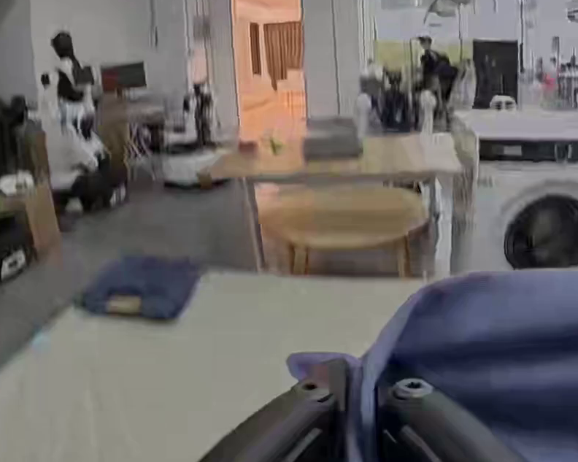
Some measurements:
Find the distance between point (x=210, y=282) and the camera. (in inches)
42.3 inches

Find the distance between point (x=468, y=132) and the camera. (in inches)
51.7 inches

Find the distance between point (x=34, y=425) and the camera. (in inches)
24.1 inches

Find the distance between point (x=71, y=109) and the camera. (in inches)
128.4 inches

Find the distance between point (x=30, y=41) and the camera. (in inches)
151.0 inches

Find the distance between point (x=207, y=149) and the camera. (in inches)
160.4 inches

